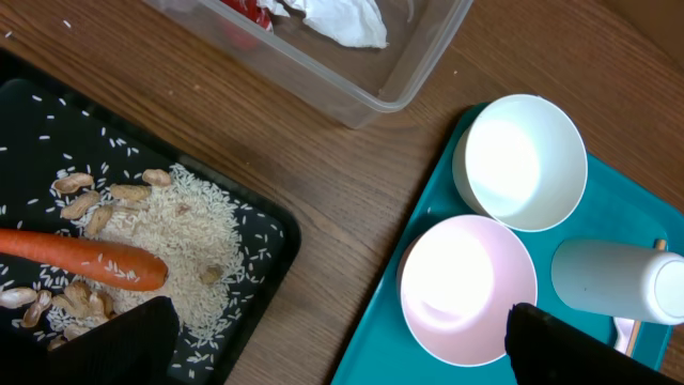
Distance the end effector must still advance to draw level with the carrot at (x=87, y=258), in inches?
~5.2 inches
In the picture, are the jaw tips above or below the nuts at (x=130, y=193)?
Below
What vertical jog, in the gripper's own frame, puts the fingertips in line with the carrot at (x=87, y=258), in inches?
3.2 inches down
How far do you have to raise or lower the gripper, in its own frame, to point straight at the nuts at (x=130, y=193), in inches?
1.9 inches down
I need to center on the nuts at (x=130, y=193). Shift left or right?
Left
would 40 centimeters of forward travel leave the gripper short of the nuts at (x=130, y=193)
No
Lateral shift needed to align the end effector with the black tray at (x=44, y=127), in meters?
0.234 meters to the left
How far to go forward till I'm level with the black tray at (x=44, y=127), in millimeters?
~193 millimeters
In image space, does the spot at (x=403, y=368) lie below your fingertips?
Yes
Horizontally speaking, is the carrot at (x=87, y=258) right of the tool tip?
No
